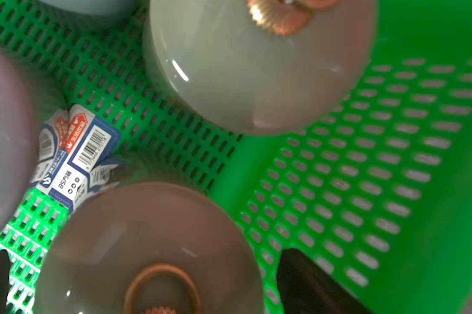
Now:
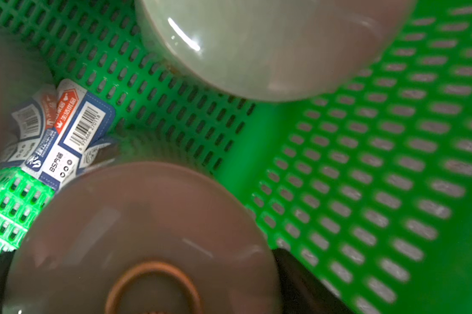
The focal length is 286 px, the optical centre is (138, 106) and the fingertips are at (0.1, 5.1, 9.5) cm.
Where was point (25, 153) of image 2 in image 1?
[40, 173]
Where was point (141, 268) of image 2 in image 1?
[153, 269]
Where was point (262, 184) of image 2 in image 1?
[250, 203]
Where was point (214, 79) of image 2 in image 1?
[212, 117]
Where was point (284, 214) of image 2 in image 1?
[268, 231]
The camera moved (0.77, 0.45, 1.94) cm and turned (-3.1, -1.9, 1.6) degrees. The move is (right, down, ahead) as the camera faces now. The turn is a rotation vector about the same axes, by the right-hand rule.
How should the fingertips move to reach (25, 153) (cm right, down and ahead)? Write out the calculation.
Match in image 1: (40, 173)
Lens distortion: small
With the camera's turn undone = (40, 173) rotated by (3.1, 1.9, -1.6) degrees = (53, 159)
Parallax in x = 53 - 25 = 28 px
Pixels from centre = 53 - 138 = -85 px
Depth = (focal length * move right - pixels from centre * move ahead) / parallax = (286 * 0.77 - (-85) * 1.94) / 28 = (220.22 - (-164.9)) / 28 = 385.12 / 28 = 13.8 cm
Right of the camera: about -5.5 cm
Down from the camera: about 2.1 cm
From the fingertips = (right, down, depth) - fingertips = (-5.5, 2.1, 13.8) - (0.1, 5.1, 9.5) = (-5.6, -3.0, 4.3) cm
Between the fingers? no
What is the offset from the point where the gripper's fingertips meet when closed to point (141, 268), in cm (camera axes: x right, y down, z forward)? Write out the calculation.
Match in image 1: (153, 269)
Lens distortion: small
With the camera's turn undone = (153, 269) rotated by (3.1, 1.9, -1.6) degrees = (166, 249)
Parallax in x = 166 - 141 = 25 px
Pixels from centre = 166 - 138 = 28 px
Depth = (focal length * move right - pixels from centre * move ahead) / parallax = (286 * 0.77 - 28 * 1.94) / 25 = (220.22 - 54.32) / 25 = 165.9 / 25 = 6.6 cm
Right of the camera: about 0.1 cm
Down from the camera: about 3.5 cm
From the fingertips = (right, down, depth) - fingertips = (0.1, 3.5, 6.6) - (0.1, 5.1, 9.5) = (0.0, -1.6, -2.9) cm
Between the fingers? no
